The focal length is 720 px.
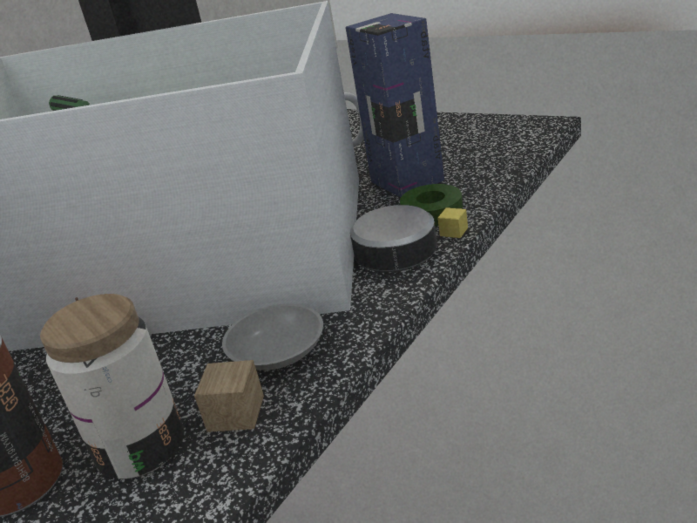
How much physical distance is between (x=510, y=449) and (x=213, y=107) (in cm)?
139.8

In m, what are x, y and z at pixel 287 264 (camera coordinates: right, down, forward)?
(-0.054, 0.003, 0.636)

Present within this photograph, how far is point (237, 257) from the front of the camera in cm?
63.5

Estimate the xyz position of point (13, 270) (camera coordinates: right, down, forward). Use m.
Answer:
(-0.303, 0.008, 0.651)

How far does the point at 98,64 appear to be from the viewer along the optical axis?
85.1 centimetres

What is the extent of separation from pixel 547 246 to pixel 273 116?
210.5 cm

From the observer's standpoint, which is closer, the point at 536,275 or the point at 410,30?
the point at 410,30

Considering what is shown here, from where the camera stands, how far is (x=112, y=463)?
19.75 inches

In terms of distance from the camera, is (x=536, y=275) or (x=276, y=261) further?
(x=536, y=275)

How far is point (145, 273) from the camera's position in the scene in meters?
0.65

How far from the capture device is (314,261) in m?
0.63

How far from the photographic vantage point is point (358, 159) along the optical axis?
978 millimetres

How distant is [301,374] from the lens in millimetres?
588

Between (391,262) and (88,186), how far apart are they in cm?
28.2

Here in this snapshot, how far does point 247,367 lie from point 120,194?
19.0 cm

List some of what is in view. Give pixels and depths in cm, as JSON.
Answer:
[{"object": "cube", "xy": [229, 396], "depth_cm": 52.4}, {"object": "bowl", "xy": [274, 336], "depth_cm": 63.5}, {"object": "box", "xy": [396, 101], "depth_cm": 79.5}, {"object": "jar", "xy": [113, 385], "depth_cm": 47.2}]

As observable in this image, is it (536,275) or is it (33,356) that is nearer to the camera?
(33,356)

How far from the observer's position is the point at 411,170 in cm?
83.9
